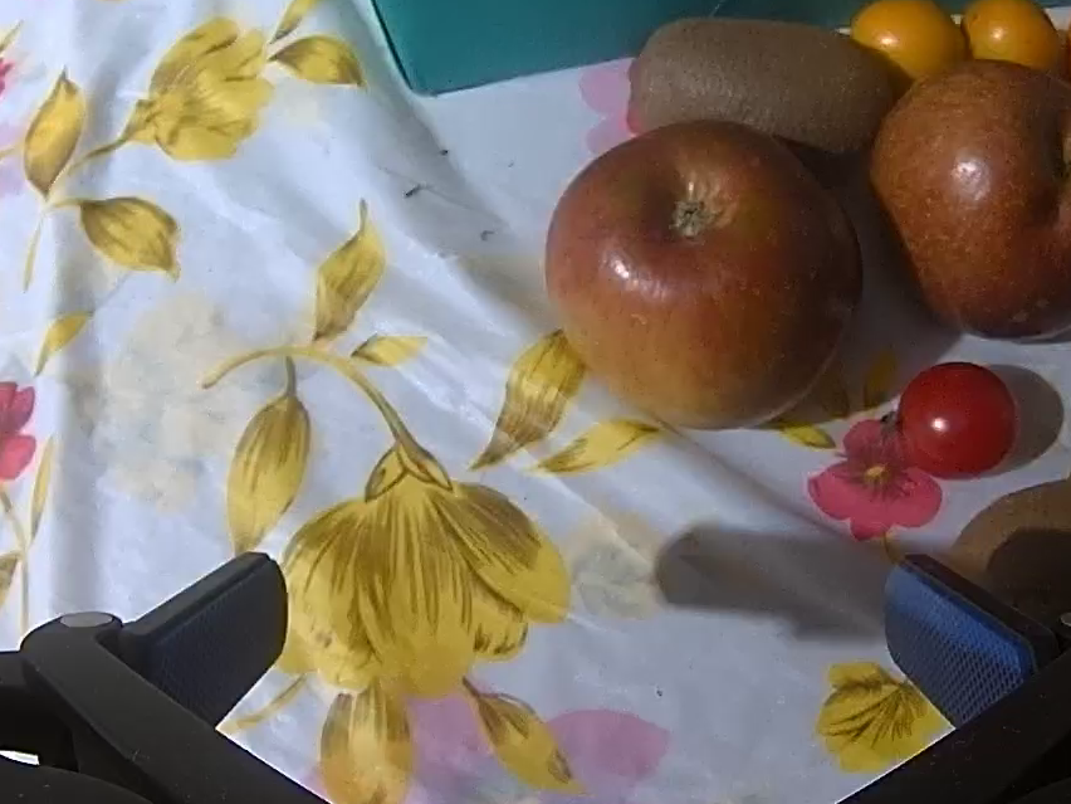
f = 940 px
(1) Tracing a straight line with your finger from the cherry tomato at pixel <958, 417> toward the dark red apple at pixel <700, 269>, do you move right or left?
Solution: left
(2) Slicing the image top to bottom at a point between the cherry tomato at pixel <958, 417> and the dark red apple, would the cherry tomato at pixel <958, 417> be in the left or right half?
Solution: right
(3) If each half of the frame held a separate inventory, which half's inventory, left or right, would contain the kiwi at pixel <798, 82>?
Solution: right
